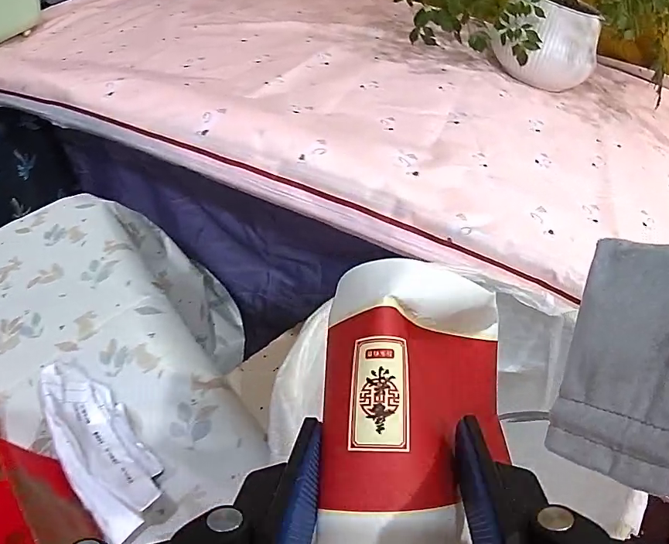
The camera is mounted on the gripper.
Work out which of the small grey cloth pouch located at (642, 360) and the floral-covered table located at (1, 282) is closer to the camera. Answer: Closer: the small grey cloth pouch
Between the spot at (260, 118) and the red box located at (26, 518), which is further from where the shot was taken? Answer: Farther: the spot at (260, 118)
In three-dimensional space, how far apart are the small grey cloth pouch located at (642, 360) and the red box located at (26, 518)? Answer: About 10.6 in apart.
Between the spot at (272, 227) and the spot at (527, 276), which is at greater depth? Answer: It would be the spot at (272, 227).
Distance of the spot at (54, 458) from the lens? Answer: Around 9.3 in.
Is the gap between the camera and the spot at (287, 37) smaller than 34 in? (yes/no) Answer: Yes
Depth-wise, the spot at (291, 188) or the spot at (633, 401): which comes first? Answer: The closer one is the spot at (633, 401).
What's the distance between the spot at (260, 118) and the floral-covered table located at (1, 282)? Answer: It comes to 10.7 in.
